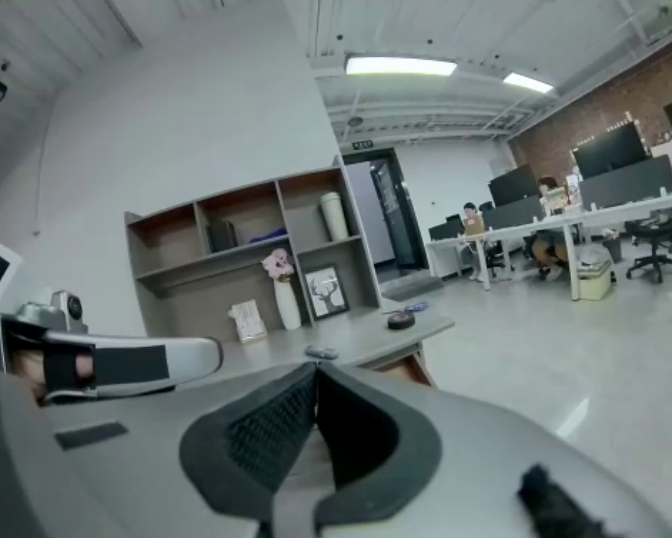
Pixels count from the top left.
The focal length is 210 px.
Is the spot at pixel [410, 227] or is the spot at pixel [236, 147] the farther one from the camera?

spot at pixel [410, 227]

How much distance lies between the spot at pixel [119, 307] and the spot at pixel [410, 227], point to point? Report lengths in mm. Number only.

4113

How far from the spot at pixel [320, 317] is the spot at pixel [236, 147]? Report lengths in mm. Number only.

821

For the spot at pixel [248, 189] and the spot at pixel [320, 317], which is farther from the camera?

spot at pixel [320, 317]

distance camera the spot at pixel [290, 297]
Report lengths in mm. Number only.

781

Camera-to-spot at pixel [119, 307] range? Report lengths in mm. Number only.

692

Can you tell how far the spot at pixel [340, 246] is from the camera? Report lengths in mm. Number only.

898

